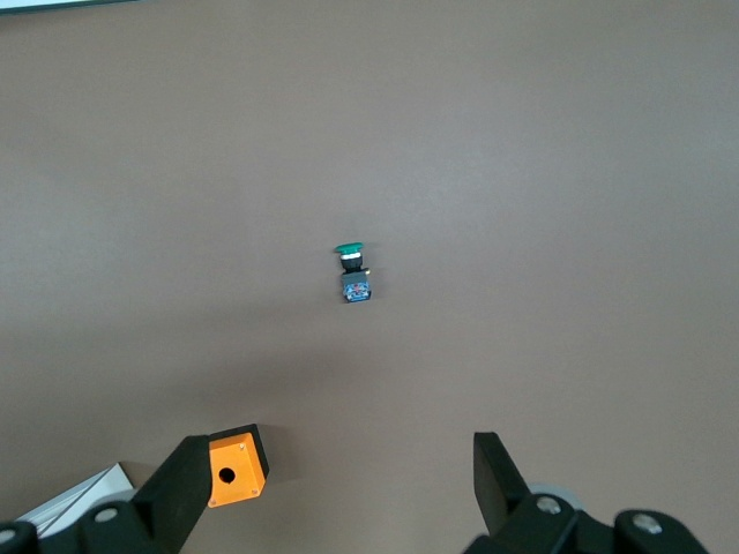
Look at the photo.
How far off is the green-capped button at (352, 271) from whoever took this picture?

24.0in.

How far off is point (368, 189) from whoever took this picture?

24.3in.

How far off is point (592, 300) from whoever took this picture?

25.0in.

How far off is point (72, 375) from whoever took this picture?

25.3in.

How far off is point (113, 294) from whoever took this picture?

24.9in.

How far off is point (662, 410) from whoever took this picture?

25.6in.

